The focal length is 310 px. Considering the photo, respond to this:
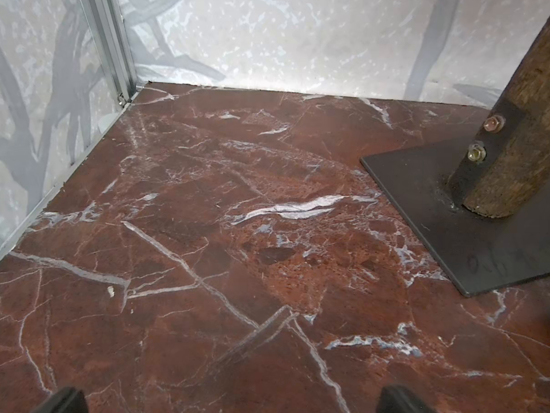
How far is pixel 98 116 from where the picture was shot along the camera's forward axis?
0.40m

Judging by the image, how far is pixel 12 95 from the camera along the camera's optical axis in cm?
27.5

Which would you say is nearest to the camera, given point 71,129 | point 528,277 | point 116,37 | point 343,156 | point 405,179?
point 528,277

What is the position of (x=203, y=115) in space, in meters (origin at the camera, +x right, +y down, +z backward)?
(-0.085, -0.098, -0.354)

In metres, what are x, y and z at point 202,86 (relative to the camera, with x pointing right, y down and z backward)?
(-0.097, -0.146, -0.402)

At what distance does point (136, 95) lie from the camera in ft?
1.24

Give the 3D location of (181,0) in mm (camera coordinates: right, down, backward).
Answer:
(-116, -234, -376)

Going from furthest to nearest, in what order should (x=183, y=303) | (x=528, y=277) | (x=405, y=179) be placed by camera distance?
(x=405, y=179), (x=528, y=277), (x=183, y=303)

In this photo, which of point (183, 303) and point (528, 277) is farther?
point (528, 277)

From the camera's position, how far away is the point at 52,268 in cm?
20.6

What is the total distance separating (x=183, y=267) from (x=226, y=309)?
4.6cm

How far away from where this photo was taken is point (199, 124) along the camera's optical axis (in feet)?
1.12

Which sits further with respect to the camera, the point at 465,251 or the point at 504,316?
the point at 465,251

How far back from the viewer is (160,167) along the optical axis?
0.29 metres

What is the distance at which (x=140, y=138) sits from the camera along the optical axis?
12.59 inches

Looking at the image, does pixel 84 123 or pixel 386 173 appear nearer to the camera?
pixel 386 173

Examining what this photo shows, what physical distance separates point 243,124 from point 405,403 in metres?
0.30

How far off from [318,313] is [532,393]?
0.384 ft

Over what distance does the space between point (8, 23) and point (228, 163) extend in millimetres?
240

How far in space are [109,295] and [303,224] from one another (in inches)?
6.07

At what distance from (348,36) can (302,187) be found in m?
0.21

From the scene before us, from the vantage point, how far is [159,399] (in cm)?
15.8

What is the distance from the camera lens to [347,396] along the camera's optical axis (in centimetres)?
17.1
